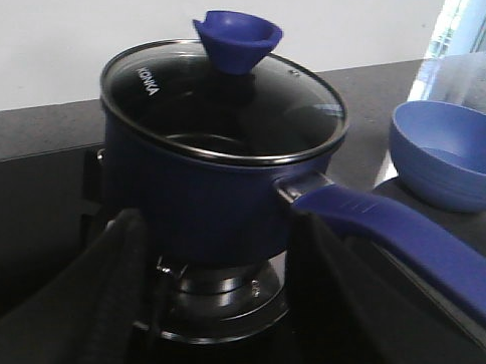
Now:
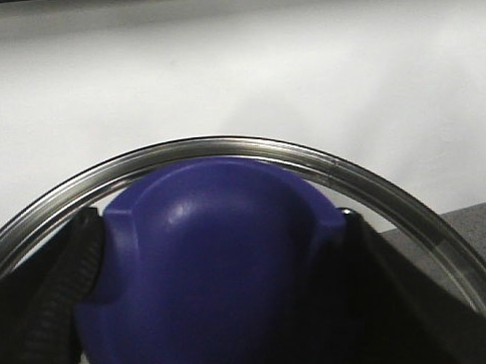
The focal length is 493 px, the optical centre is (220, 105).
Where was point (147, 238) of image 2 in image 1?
moved
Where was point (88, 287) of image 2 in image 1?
on the gripper
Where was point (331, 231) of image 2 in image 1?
moved
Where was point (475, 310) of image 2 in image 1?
on the gripper
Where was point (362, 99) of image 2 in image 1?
out of view
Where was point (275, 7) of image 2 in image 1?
out of view
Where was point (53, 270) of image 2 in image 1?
on the gripper
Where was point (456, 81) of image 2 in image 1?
out of view
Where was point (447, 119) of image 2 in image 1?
out of view
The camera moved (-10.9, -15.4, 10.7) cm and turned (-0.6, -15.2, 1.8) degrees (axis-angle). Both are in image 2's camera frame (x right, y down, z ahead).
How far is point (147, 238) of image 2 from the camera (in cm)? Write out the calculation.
Same point in image 1: it moved, so can't triangulate
Depth ~ 10.6 cm
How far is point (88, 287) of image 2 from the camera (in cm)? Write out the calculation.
Same point in image 1: it moves with the camera, so can't triangulate
Depth ~ 10.0 cm
